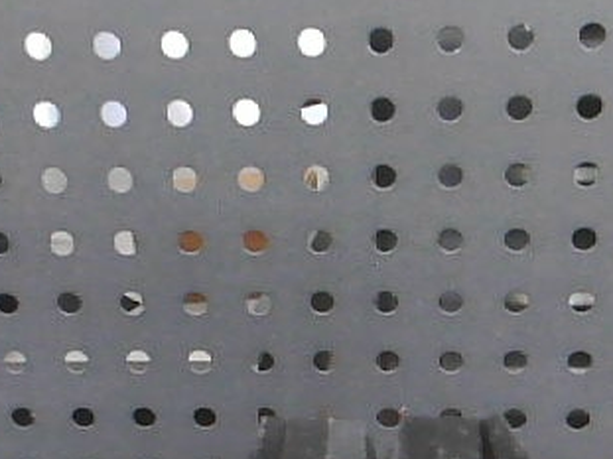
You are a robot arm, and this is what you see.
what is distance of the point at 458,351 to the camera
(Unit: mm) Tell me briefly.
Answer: The point at 458,351 is at a depth of 227mm.
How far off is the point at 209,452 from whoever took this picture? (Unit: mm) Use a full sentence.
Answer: Seen from the camera, the point at 209,452 lies at a depth of 244mm.
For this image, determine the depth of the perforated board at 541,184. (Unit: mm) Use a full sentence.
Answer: In camera coordinates, the perforated board at 541,184 has a depth of 215mm.
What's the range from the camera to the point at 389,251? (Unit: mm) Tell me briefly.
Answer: The point at 389,251 appears at a camera distance of 225mm.
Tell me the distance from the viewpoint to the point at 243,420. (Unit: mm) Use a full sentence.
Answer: The estimated depth of the point at 243,420 from the camera is 241mm.
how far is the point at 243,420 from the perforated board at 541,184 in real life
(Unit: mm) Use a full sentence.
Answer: In the real scene, the perforated board at 541,184 and the point at 243,420 are separated by 92mm, point to point.
